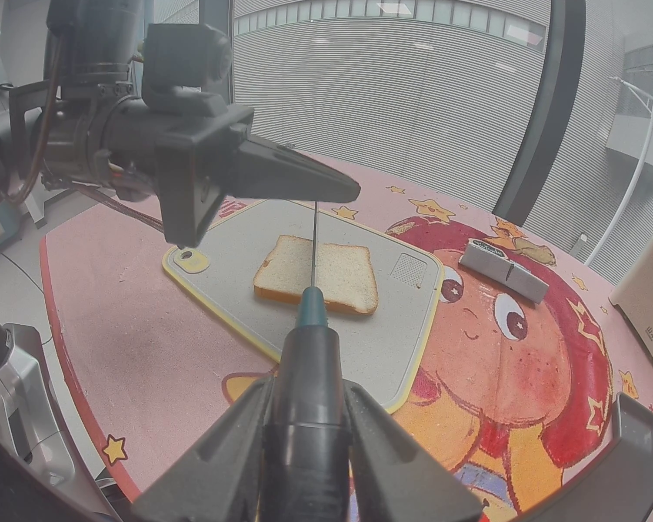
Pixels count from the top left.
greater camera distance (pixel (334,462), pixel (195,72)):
Pixel (195,72).
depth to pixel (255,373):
0.136m.
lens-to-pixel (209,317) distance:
0.164m.
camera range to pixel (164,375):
0.121m.
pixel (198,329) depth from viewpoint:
0.153m.
